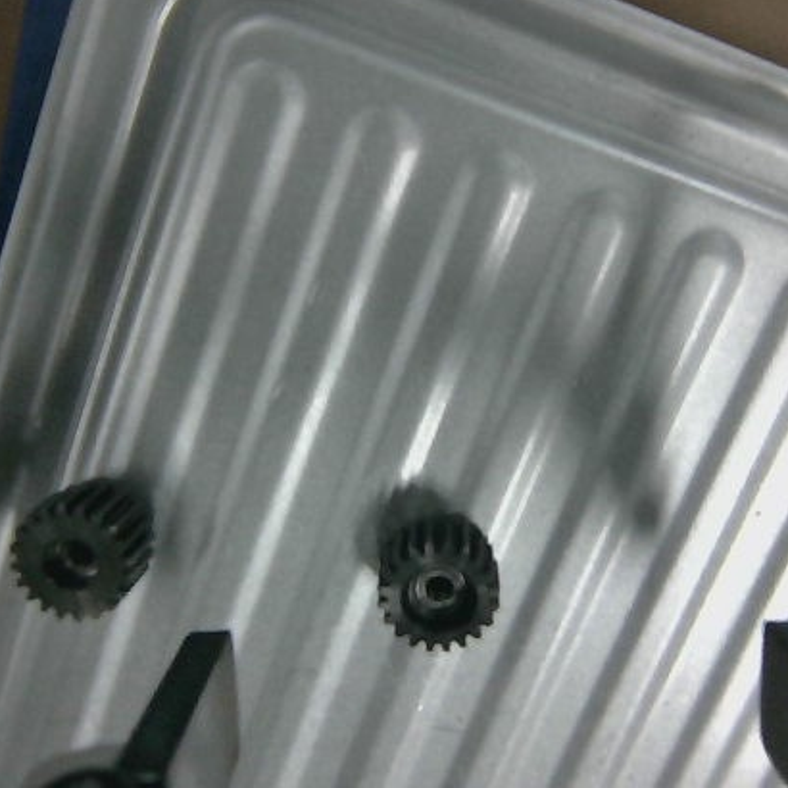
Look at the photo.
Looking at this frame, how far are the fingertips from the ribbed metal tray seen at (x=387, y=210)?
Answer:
8.0 centimetres
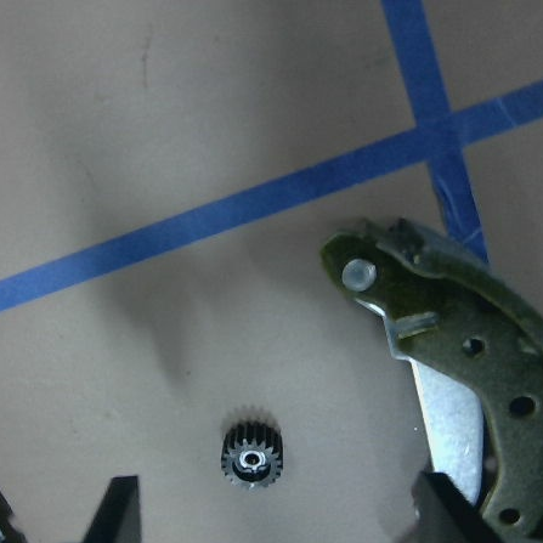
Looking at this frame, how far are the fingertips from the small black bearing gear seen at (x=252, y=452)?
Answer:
3.6 centimetres
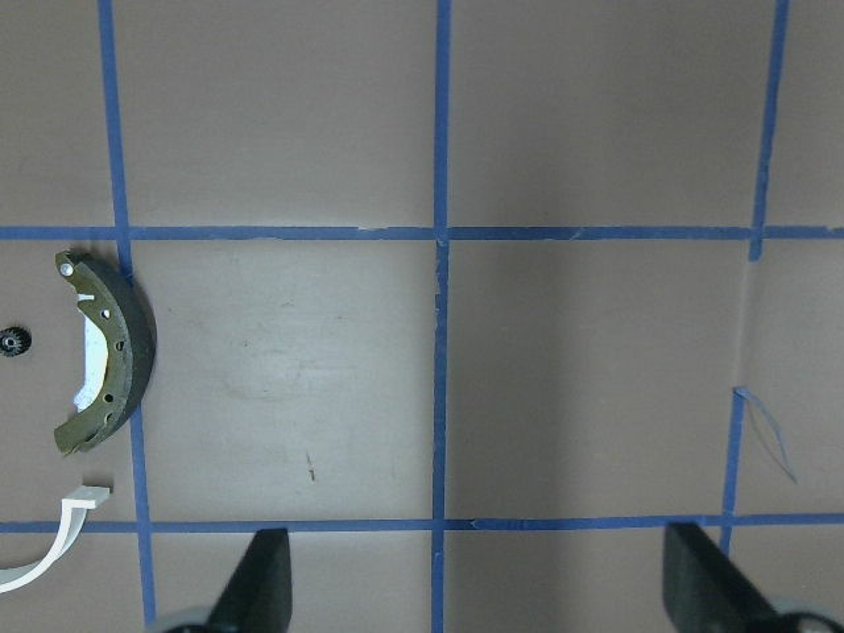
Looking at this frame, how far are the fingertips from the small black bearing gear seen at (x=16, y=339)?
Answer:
44.3 centimetres
